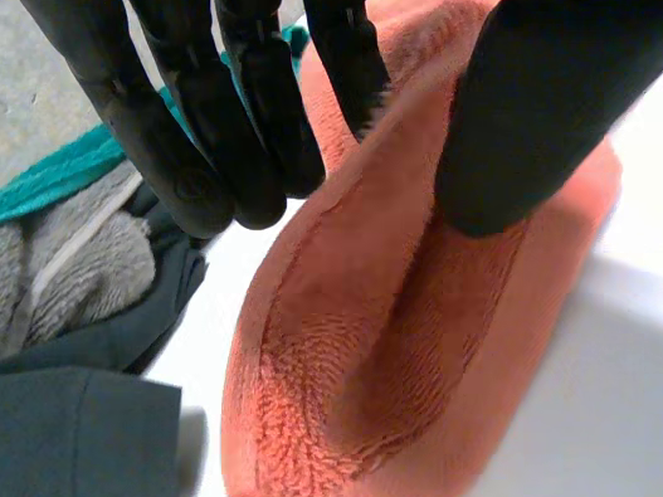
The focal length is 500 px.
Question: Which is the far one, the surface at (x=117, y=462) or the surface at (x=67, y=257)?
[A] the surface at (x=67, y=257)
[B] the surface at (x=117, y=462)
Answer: [A] the surface at (x=67, y=257)

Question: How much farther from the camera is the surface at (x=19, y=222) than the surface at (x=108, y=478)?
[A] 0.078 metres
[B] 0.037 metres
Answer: [A] 0.078 metres

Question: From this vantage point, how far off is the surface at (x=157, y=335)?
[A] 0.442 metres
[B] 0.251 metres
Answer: [B] 0.251 metres

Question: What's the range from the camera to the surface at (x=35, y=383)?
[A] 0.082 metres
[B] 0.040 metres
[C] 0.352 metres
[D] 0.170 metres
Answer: [D] 0.170 metres

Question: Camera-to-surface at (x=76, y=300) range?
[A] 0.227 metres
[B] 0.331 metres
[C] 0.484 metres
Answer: [A] 0.227 metres

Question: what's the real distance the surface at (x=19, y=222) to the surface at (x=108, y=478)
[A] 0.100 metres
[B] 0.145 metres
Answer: [B] 0.145 metres

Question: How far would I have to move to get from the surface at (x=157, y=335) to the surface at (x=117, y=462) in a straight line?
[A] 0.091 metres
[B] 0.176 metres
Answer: [A] 0.091 metres

